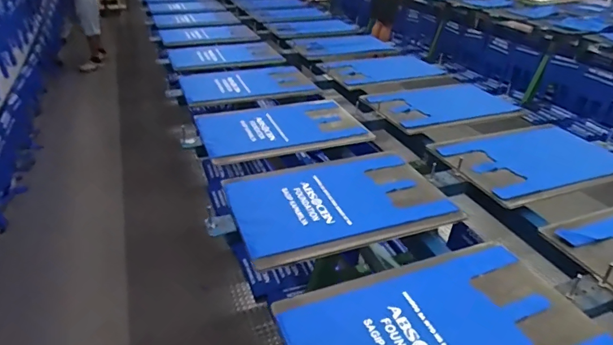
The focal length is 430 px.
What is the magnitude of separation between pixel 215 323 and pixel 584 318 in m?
1.46

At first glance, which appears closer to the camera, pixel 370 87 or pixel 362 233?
pixel 362 233

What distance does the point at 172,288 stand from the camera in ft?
6.45

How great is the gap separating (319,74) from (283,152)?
0.80 metres

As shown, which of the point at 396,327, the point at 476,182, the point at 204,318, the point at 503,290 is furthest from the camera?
the point at 204,318

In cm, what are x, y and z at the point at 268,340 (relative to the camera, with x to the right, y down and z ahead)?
(-15.9, 70.8, 179.6)

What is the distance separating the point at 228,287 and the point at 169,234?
1.338 feet

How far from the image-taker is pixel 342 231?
1.10 meters

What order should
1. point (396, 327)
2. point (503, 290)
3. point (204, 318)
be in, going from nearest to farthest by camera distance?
point (396, 327) < point (503, 290) < point (204, 318)

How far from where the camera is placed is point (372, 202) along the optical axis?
3.960 feet

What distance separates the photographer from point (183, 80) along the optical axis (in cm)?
209.0

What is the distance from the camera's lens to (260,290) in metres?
1.97

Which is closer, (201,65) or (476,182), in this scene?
(476,182)

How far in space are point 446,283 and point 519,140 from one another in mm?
893

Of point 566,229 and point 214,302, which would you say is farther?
point 214,302

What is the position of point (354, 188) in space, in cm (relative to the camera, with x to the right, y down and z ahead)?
(14.4, 4.6, 126.7)

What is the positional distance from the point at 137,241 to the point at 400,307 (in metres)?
1.56

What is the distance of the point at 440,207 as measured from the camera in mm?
1199

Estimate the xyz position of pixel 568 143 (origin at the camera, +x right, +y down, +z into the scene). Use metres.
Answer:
(0.975, -0.106, 1.585)

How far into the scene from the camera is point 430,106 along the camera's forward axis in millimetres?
1832

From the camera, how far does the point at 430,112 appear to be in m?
1.78

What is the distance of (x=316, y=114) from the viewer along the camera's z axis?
5.652ft

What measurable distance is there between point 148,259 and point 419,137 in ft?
4.45
